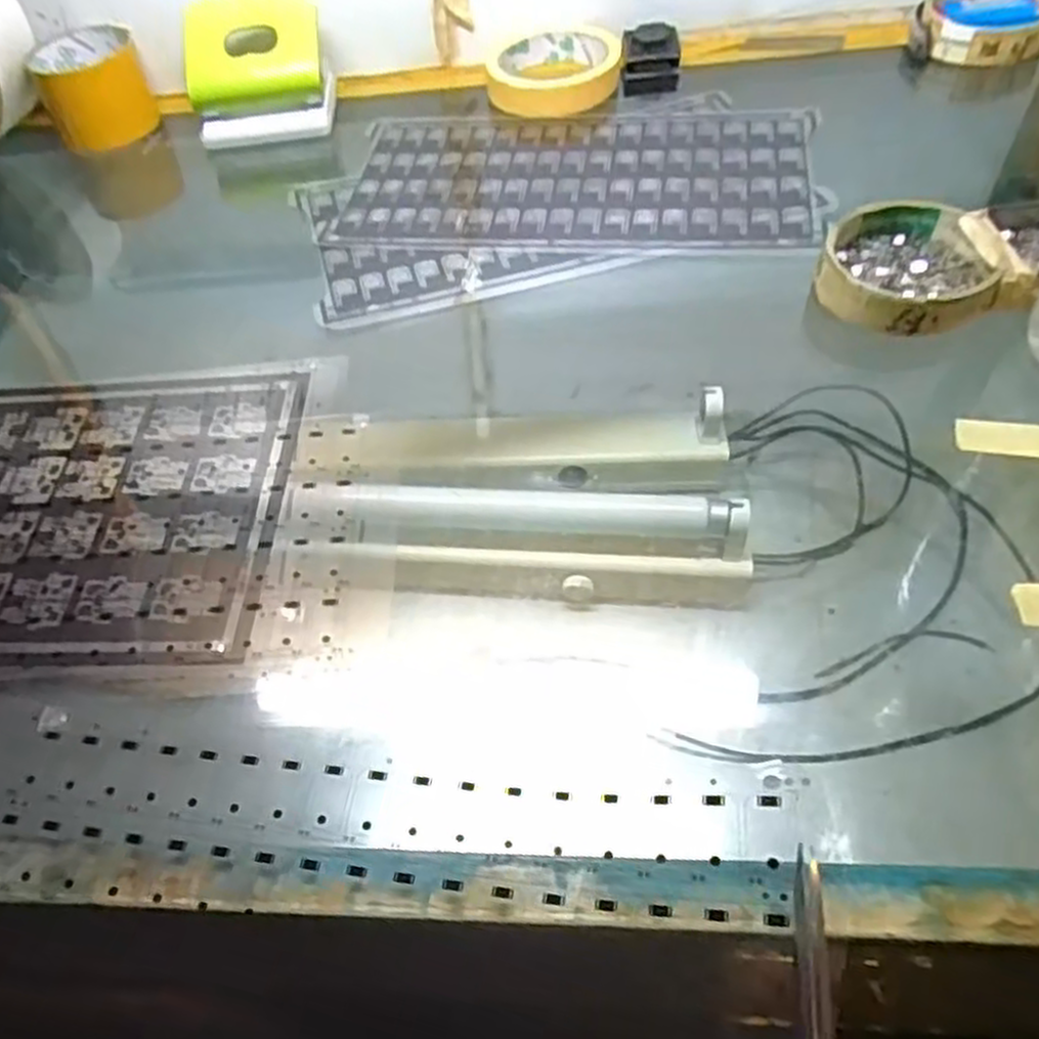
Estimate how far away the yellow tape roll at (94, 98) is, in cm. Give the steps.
Endpoints: (71, 30), (122, 149)
Physical size ≈ 10.1 cm
Size in the image = √((122 - 71)² + (149 - 30)²) = 129 px
Focal length ≈ 800 px
Distance from the camera = focal length × physical size / size in the image = 800 × 10.1 / 129 = 62.6 cm
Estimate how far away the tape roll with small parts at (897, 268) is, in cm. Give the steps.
Endpoints: (814, 274), (1007, 273)
Physical size ≈ 9.9 cm
Size in the image = √((1007 - 814)² + (274 - 273)²) = 193 px
Distance from the camera = focal length × physical size / size in the image = 800 × 9.9 / 193 = 41.0 cm
